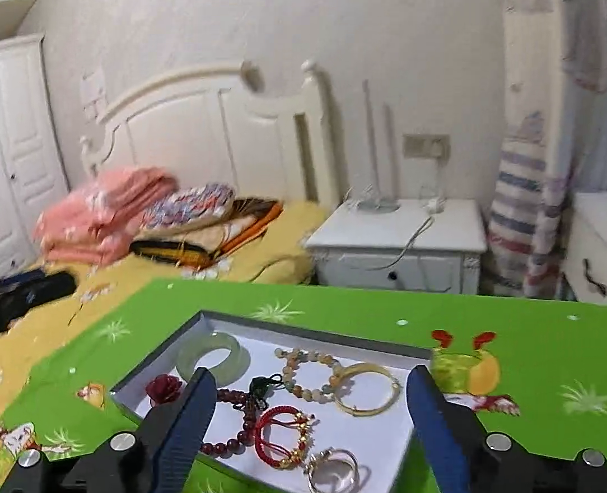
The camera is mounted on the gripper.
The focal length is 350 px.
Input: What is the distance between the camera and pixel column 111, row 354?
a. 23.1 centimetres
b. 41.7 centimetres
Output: b.
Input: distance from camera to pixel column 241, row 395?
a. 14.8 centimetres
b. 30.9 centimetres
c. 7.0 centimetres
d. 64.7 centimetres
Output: b.
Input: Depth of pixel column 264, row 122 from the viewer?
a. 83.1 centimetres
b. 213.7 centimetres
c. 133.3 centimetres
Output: c.
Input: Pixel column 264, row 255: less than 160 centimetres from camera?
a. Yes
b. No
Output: a.
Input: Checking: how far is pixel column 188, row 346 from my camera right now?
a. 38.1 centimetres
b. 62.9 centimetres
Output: a.
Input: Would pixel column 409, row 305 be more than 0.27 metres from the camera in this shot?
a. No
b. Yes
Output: b.
